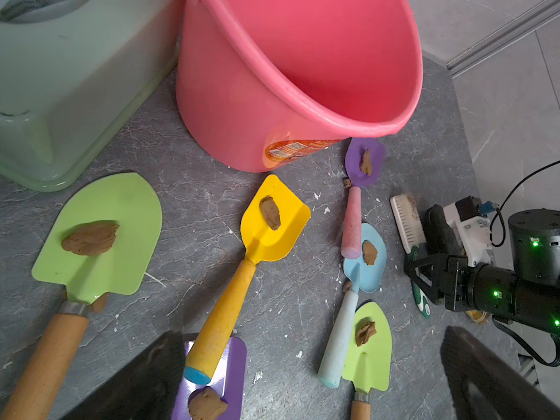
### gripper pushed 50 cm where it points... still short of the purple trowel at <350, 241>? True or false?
false

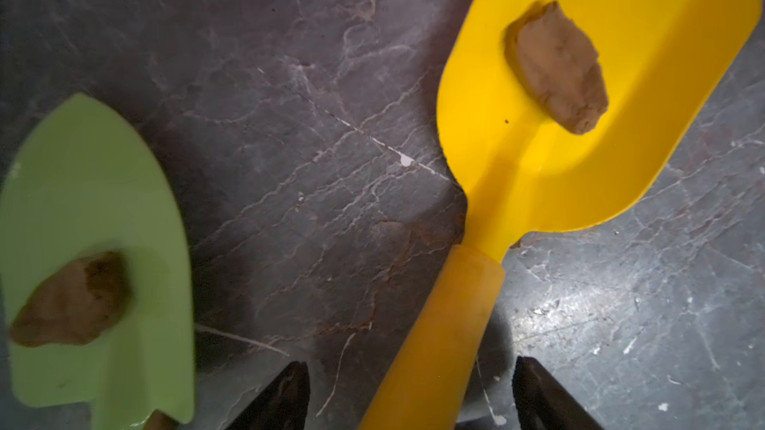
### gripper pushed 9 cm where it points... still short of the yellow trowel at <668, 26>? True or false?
false

